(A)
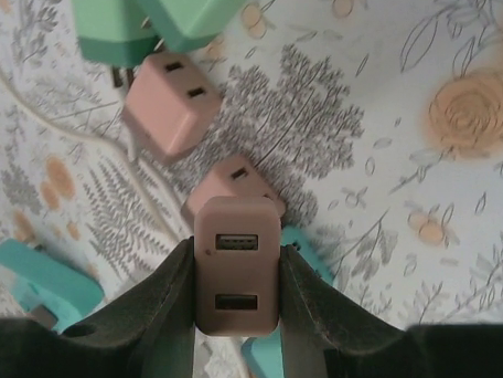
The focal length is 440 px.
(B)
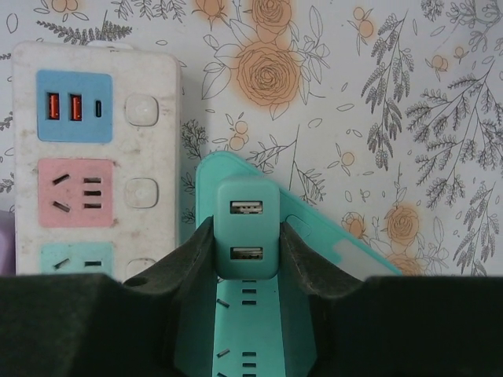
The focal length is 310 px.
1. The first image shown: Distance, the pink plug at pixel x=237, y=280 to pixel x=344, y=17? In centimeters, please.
About 10.9 cm, straight-line.
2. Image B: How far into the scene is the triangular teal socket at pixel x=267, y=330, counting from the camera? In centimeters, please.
Somewhere near 16.6 cm.
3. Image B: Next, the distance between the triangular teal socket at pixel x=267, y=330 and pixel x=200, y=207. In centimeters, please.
I'd say 7.6 cm.
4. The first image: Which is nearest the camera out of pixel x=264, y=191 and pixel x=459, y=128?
Pixel x=459, y=128 is closer.
